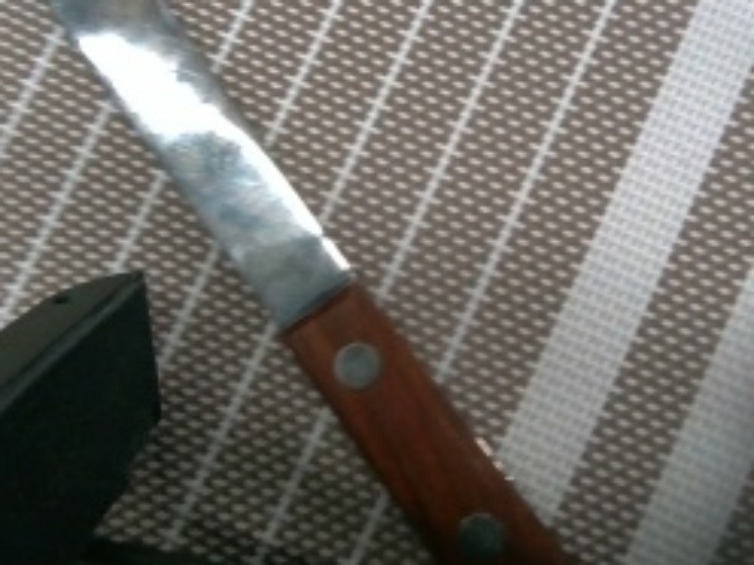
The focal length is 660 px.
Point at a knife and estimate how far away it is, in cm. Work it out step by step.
Location: (497, 551)
Edge pixels: (249, 283), (321, 232)
Apparent size = √((321 - 249)² + (283 - 232)²) = 88 px
Physical size ≈ 1.3 cm
Distance = focal length · physical size / apparent size = 660 · 1.3 / 88 = 9.8 cm
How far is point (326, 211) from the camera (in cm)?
9.9
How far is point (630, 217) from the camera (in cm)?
9.7
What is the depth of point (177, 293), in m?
0.099
